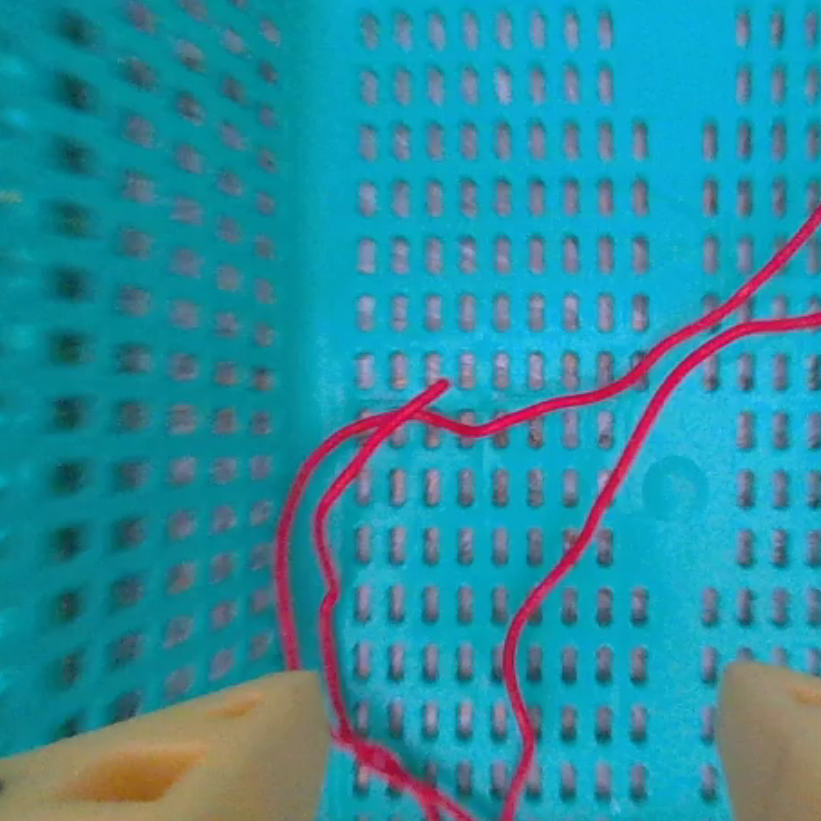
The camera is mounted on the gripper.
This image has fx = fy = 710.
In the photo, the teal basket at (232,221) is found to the left of the gripper.
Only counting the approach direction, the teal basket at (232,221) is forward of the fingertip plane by 0.094 m.
